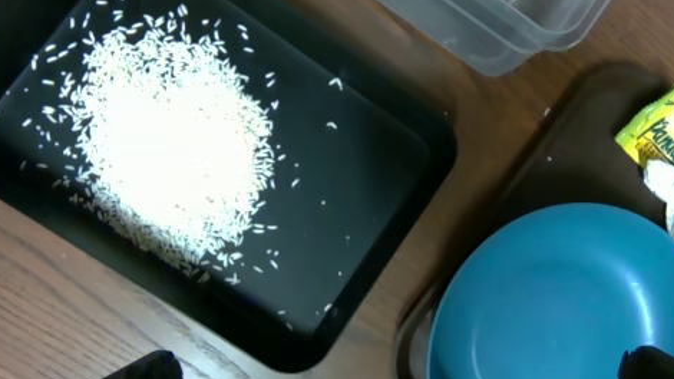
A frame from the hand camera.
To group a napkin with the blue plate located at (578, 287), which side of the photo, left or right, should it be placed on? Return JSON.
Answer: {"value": "right"}
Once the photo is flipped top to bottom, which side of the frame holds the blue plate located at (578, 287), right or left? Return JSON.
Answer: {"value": "right"}
